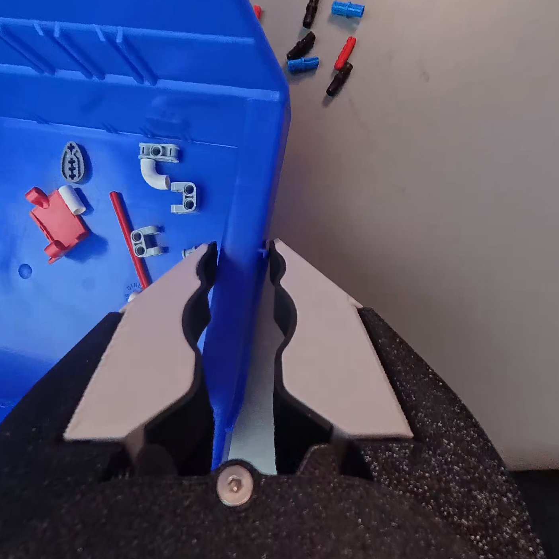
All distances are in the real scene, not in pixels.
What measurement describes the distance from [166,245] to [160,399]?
123 mm

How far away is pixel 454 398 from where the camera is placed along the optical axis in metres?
0.074

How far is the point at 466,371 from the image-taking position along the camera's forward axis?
0.175 metres

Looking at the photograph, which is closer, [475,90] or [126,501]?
[126,501]

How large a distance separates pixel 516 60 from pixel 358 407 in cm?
18.5

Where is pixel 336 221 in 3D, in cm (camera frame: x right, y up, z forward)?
(2.9, 3.1, 17.5)

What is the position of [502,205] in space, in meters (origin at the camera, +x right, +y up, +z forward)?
(0.107, 0.036, 0.168)

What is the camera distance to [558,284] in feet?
0.555

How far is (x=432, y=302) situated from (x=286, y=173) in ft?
0.333

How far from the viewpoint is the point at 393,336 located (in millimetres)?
90

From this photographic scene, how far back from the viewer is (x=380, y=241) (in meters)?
0.174

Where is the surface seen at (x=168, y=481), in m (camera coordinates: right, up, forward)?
(-0.018, -0.033, 0.050)

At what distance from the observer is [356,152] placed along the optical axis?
171 millimetres

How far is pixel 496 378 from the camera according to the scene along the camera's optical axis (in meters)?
0.174

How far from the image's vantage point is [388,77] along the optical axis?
168 millimetres

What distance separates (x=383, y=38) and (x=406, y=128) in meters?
0.046

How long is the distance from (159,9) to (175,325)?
0.091 m

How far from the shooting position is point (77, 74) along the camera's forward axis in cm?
12.8

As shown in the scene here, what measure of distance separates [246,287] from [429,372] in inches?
2.86
